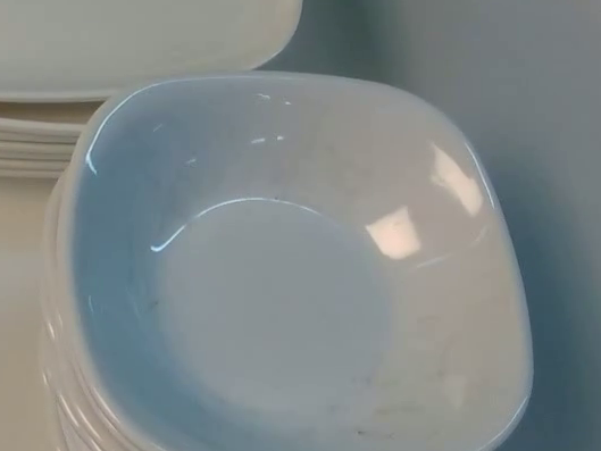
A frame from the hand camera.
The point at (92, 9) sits 36cm from the camera.
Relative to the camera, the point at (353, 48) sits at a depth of 46cm.
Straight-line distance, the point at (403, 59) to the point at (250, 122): 15cm.
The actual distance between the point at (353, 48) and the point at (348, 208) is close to 17cm.
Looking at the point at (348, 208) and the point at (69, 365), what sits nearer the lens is the point at (69, 365).
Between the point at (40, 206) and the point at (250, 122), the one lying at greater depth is the point at (40, 206).
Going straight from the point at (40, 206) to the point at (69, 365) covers 16cm.
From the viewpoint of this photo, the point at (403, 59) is 44cm away.
